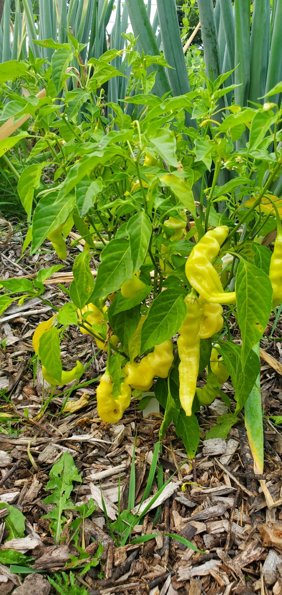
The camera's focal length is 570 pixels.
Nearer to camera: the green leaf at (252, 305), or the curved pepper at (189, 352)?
I'd say the green leaf.
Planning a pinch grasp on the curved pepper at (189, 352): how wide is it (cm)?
Maybe 1.9 cm.
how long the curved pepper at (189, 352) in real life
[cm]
I'd put the curved pepper at (189, 352) at 11.6 cm.
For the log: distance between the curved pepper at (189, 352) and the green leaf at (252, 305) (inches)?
4.1 in or so.
